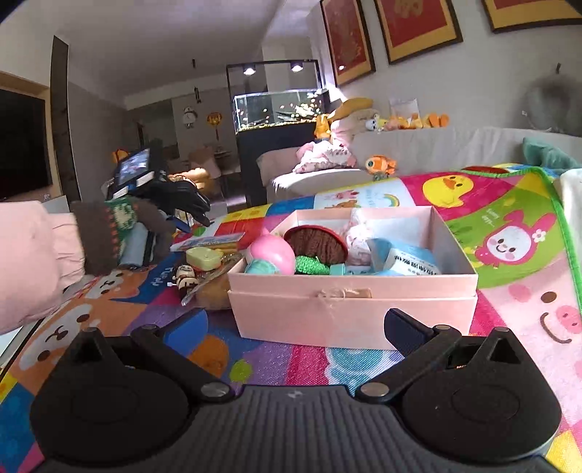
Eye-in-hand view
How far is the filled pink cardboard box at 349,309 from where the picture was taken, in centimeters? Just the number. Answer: 19.3
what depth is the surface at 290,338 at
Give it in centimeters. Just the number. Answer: 22.1
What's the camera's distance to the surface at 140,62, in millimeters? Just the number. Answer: 3179
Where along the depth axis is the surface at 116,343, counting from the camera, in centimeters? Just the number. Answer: 7.2
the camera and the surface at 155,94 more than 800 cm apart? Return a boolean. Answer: false
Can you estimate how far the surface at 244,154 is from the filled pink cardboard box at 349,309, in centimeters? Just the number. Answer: 239.4
